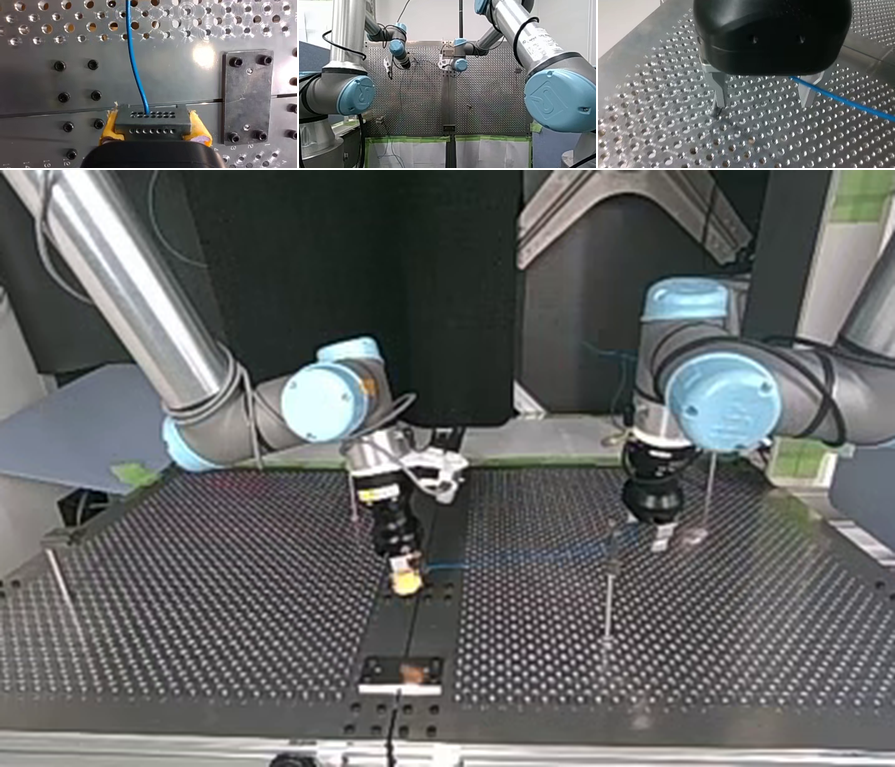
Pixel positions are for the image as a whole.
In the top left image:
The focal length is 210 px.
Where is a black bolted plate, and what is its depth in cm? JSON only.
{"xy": [248, 95], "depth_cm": 21.9}
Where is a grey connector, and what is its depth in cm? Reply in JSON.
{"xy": [152, 122], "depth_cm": 11.2}
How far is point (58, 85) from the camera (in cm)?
20.4
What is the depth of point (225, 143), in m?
0.23
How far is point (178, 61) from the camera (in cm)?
21.0
